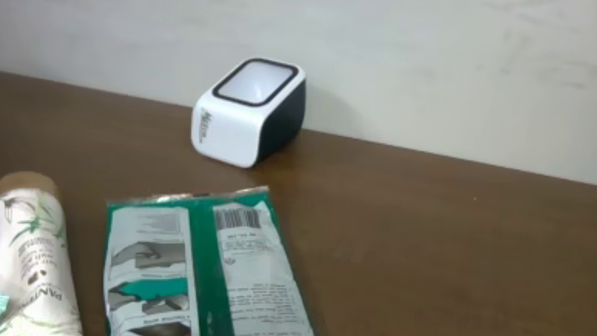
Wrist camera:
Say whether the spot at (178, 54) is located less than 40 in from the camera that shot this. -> yes
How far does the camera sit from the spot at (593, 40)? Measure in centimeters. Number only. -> 49.2
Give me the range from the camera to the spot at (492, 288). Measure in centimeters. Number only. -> 38.1
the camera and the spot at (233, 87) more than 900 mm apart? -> no
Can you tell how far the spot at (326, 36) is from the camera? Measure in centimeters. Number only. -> 60.5
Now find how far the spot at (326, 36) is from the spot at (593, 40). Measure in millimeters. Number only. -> 297
